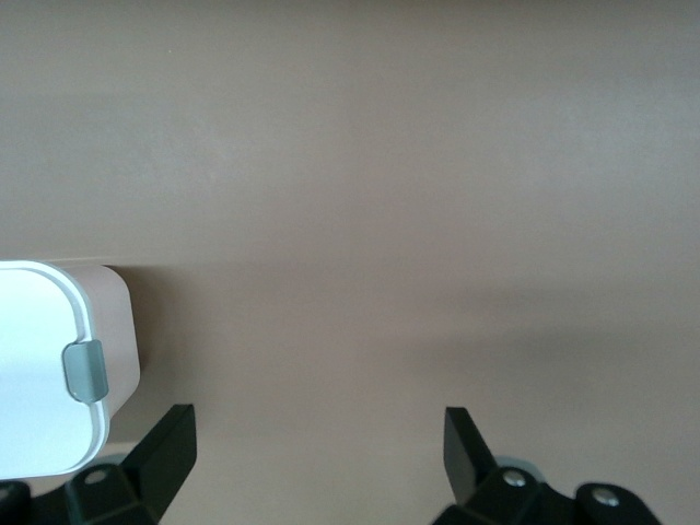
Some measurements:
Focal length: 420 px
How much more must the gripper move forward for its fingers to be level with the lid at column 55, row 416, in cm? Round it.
27 centimetres.
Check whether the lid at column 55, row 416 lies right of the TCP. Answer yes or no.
No.
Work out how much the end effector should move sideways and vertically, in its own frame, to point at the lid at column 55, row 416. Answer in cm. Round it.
Left 30 centimetres and down 13 centimetres.
